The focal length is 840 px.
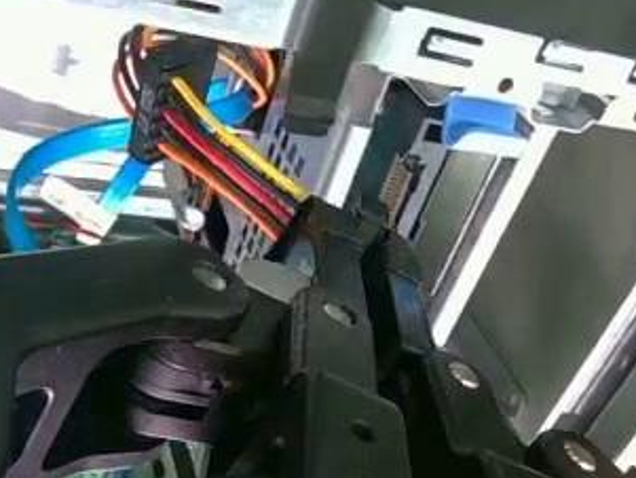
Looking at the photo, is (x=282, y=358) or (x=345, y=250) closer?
(x=282, y=358)

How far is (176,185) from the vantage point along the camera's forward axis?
281mm

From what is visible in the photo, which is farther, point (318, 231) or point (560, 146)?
point (560, 146)

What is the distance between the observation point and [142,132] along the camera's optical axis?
0.16 meters

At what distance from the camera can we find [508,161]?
191 millimetres

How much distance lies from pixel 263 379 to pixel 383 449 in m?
0.03

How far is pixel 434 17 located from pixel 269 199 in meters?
0.04

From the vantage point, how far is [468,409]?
0.12m

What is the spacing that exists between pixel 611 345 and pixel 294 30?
12.5 cm

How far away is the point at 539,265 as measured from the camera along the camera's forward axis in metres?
0.27

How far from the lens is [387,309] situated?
137 mm

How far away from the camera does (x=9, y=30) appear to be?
0.955ft

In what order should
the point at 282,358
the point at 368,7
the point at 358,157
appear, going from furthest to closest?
the point at 358,157, the point at 368,7, the point at 282,358

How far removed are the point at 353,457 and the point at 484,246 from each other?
0.403ft

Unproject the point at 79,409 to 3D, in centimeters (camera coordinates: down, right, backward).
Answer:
(2.1, -3.0, -10.2)

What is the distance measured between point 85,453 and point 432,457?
0.04m

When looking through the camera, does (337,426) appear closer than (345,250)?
Yes

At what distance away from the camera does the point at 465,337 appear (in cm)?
29.7

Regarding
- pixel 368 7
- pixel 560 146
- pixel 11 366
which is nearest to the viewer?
pixel 11 366

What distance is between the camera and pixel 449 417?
0.368 feet

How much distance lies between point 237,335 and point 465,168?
0.293 ft

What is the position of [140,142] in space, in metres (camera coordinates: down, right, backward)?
(-0.018, -0.034, -0.161)

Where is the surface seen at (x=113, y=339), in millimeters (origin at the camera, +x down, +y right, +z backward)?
(11, -23, -94)
